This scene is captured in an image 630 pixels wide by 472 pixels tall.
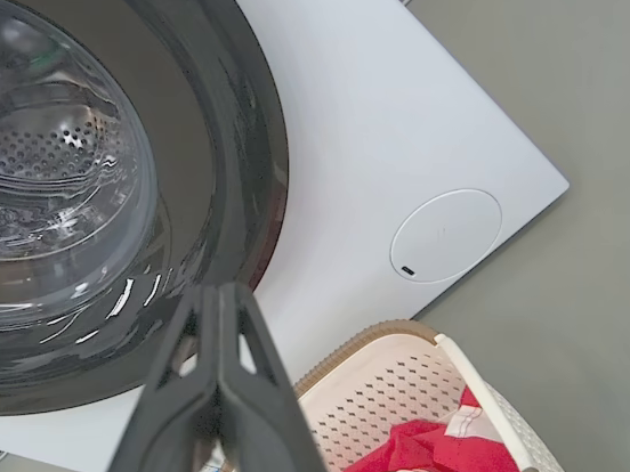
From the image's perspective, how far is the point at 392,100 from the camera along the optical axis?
1.448 feet

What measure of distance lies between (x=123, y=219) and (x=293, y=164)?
0.15 m

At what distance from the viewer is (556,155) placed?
607 millimetres

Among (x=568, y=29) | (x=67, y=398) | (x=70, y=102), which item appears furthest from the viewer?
(x=568, y=29)

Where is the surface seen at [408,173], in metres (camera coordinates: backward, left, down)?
(-0.492, -0.077, -0.052)

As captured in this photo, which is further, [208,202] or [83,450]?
[83,450]

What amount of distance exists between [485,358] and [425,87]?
27.3cm

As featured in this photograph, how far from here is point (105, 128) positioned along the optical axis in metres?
0.41

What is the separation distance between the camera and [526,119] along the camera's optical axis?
65.1 cm

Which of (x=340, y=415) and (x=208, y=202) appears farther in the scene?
(x=340, y=415)

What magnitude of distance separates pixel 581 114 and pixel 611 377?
265 mm

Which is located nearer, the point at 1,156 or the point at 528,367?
the point at 1,156

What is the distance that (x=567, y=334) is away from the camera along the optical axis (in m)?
0.53

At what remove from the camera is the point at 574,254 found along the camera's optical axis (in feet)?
1.82

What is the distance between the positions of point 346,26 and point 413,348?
11.10 inches

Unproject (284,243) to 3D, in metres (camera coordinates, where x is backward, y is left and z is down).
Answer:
(-0.501, 0.027, 0.007)

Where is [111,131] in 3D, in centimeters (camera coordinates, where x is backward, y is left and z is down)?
(-41.0, 15.6, -8.0)

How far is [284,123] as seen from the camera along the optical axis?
15.15 inches

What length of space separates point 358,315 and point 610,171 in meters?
0.27

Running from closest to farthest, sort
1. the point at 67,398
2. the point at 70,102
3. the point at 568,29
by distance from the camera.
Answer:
the point at 70,102
the point at 67,398
the point at 568,29

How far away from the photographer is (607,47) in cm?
62.2

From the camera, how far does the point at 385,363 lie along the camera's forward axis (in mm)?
533

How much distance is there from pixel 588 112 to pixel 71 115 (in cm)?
50.1
